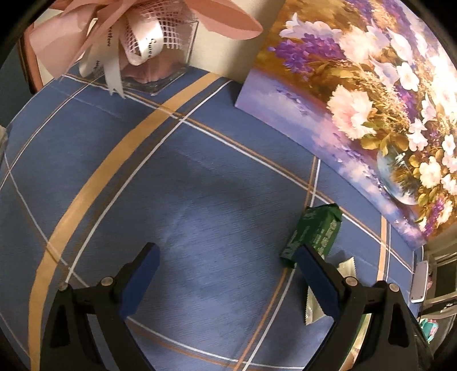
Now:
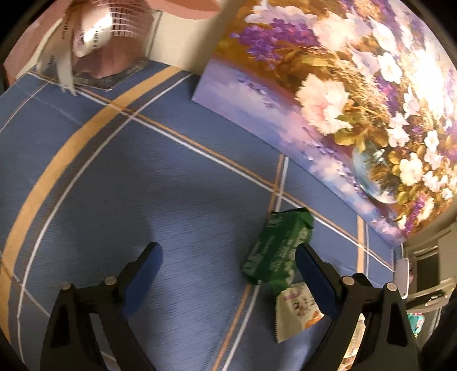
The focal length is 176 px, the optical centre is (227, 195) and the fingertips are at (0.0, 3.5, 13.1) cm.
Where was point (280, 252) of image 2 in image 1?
[314, 239]
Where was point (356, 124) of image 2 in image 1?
[379, 130]
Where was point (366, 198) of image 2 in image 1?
[389, 199]
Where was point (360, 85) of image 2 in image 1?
[382, 95]
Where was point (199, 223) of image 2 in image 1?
[248, 214]
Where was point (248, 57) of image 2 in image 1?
[284, 69]
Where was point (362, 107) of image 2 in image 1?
[384, 115]
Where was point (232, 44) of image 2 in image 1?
[269, 57]
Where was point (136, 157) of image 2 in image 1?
[190, 156]
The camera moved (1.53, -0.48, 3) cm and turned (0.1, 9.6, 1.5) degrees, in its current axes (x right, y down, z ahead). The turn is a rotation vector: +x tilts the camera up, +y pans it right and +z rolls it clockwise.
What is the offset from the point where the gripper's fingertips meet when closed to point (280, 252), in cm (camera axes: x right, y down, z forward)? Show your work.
Match in image 1: (314, 239)
Lens distortion: noticeable, but triangulation still works here
Corrected for the turn = (314, 239) rotated by (-0.1, -9.6, -1.5) degrees = (281, 235)
Parallax in y = 235 − 252 = -17 px
Pixels from centre = 235 − 195 = 40 px
Depth = (focal length × move down − pixels from centre × move ahead) / parallax = (176 × (-0.48) − 40 × 3) / (-17) = (-84.48 − 120) / (-17) = -204.48 / (-17) = 12.0 cm
Right of the camera ≈ 3.8 cm
Down from the camera ≈ 4.2 cm
Offset = (right, down, depth) − fingertips = (3.8, 4.2, 12.0) − (0.0, 3.5, 13.1) = (3.8, 0.7, -1.1) cm
Would the fingertips close on that exact spot? maybe
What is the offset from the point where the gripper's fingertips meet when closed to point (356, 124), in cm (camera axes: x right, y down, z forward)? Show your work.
Match in image 1: (379, 130)
Lens distortion: too large to triangulate
Depth ≈ 17.0 cm
Right of the camera ≈ 16.7 cm
Down from the camera ≈ -9.2 cm
Offset = (right, down, depth) − fingertips = (16.7, -9.2, 17.0) − (0.0, 3.5, 13.1) = (16.7, -12.7, 3.9) cm
Would the fingertips close on that exact spot? no
